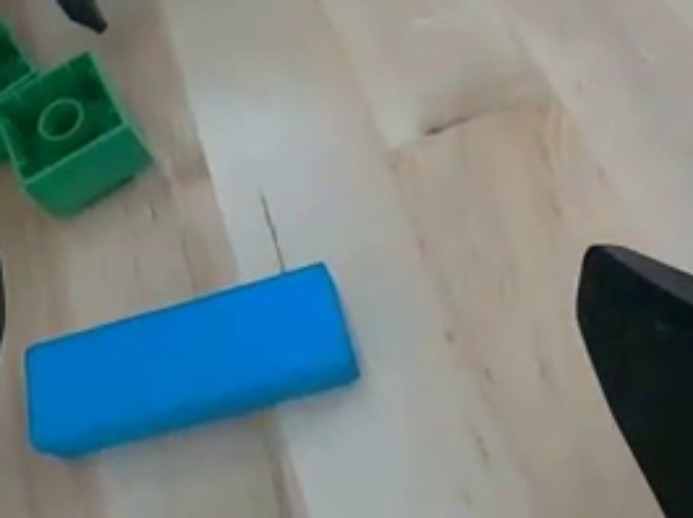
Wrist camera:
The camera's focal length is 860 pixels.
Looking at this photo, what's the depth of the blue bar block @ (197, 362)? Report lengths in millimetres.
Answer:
I'd estimate 188 millimetres.
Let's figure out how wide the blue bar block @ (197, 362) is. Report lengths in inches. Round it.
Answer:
I'd say 1 inch.
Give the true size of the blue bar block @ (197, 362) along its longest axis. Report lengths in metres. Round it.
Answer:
0.07 metres.
